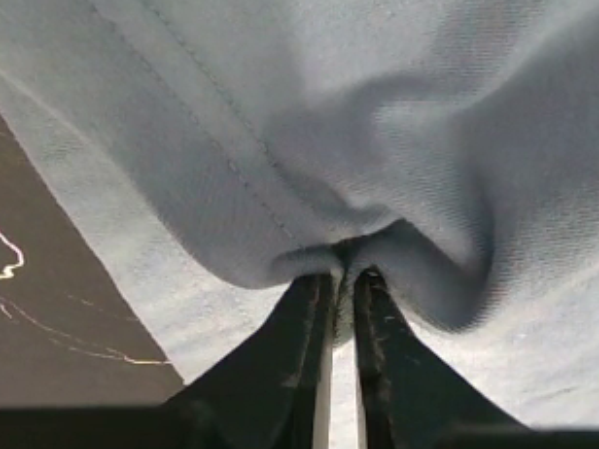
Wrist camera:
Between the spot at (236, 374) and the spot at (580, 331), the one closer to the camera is the spot at (236, 374).
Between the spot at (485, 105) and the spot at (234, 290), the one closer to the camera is the spot at (485, 105).
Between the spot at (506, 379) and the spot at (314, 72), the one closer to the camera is the spot at (314, 72).
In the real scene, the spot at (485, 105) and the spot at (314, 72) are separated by 3.2 centimetres, point to point.
